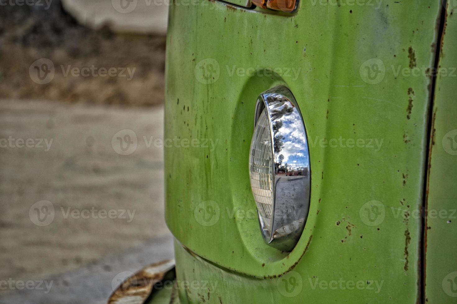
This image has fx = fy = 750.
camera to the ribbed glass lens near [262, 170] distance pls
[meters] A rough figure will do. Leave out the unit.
0.93
